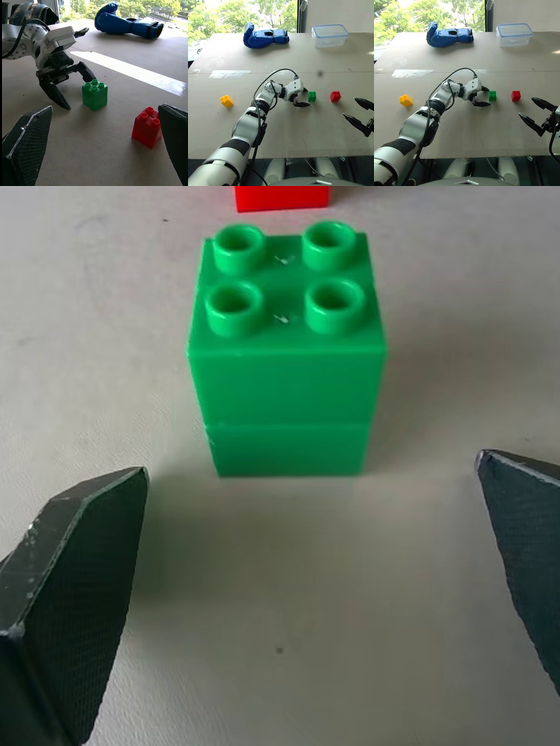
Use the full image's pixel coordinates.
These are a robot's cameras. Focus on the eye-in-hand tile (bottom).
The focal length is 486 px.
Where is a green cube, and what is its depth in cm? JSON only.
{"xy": [286, 355], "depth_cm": 7.5}
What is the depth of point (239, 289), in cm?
7.8
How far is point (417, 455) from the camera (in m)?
0.10
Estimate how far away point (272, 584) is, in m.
0.09
